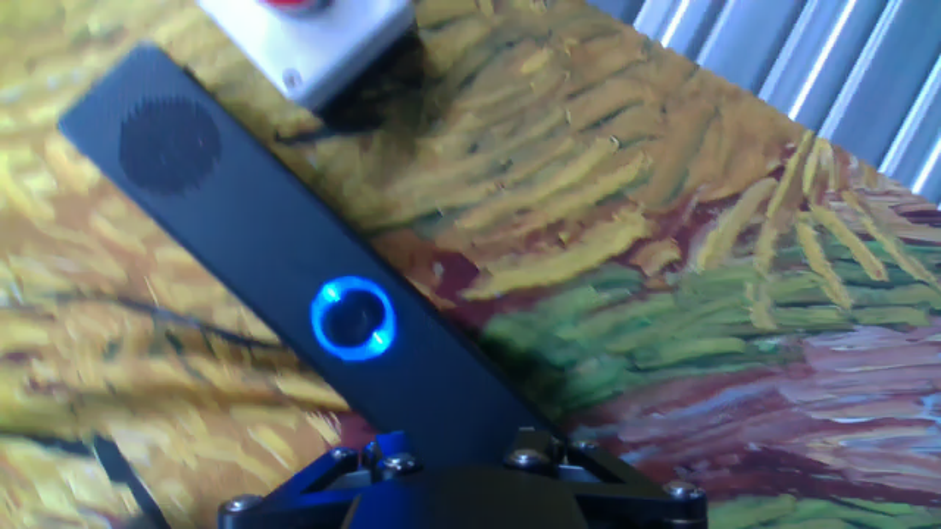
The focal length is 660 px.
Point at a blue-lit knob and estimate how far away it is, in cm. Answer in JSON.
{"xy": [350, 307], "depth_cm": 29.9}
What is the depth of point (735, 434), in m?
0.355
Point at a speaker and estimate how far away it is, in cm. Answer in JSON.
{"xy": [162, 138], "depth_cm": 29.4}
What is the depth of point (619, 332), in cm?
35.3
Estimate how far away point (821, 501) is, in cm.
35.7
